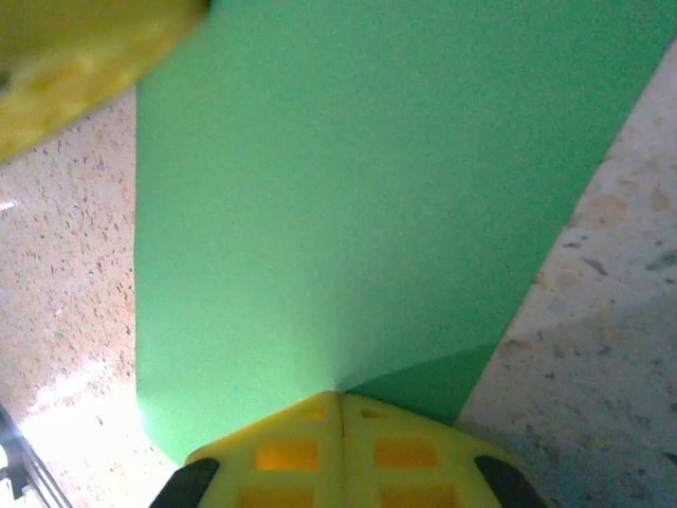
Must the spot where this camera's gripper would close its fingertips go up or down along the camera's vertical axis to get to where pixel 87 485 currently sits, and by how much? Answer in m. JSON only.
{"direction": "down", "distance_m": 0.095}

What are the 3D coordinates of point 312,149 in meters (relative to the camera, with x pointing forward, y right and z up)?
(0.075, -0.005, 0.020)

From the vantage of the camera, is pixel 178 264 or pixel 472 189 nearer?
pixel 472 189

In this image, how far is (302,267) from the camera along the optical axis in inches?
3.31

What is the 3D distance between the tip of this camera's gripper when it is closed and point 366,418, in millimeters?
18

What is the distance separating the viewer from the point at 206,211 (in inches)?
3.73

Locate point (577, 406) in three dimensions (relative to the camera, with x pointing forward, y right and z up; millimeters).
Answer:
(62, 36, -23)

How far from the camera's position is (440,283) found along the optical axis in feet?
0.225

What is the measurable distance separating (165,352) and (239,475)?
0.275 ft

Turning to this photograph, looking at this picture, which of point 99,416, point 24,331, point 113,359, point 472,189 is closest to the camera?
point 472,189

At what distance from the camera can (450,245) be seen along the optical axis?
66 millimetres

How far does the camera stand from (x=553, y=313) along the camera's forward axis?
61mm

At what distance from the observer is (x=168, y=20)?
0.222ft

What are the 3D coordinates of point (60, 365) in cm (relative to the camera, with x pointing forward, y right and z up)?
(20.5, -13.9, -5.4)

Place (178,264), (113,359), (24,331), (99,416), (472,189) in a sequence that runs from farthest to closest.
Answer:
(24,331) → (99,416) → (113,359) → (178,264) → (472,189)

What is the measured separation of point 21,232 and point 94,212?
79 mm

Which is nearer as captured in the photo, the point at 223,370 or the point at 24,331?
the point at 223,370

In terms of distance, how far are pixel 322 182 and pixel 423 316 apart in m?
0.030

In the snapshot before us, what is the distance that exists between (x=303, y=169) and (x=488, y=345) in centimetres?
4.5

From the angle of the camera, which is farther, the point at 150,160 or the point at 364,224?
the point at 150,160

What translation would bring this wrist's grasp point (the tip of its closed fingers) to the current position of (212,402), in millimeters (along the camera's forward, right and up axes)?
(31, -40, -9)

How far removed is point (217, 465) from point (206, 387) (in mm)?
65

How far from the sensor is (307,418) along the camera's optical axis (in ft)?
0.251

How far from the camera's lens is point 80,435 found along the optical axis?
8.50 inches

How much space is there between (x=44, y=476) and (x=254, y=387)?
0.285 metres

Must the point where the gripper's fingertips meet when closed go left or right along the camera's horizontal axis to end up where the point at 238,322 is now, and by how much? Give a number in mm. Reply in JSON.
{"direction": "left", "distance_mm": 26}

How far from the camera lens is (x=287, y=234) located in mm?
83
